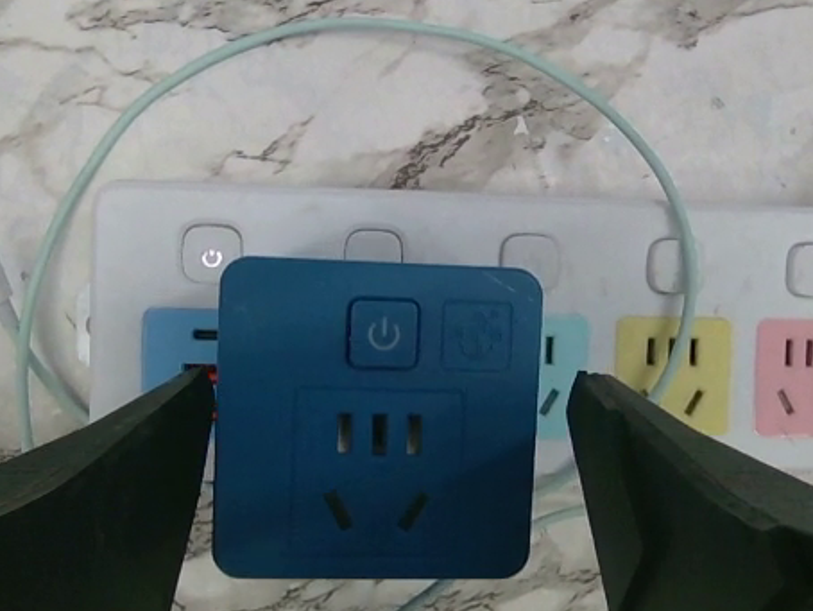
Operator: Where should a robot be, left or right of the pink outlet, to pull it away from the side edge of the picture it's nearest?
Robot: Left.
Operator: Would a small leftward step of the gripper, as seen by the wrist camera, shrink its side-to-side gap to the pink outlet?
Robot: No.
Operator: Subtracting the camera distance of the blue adapter from that of the pink outlet, is the result negative or positive?
Robot: Positive.
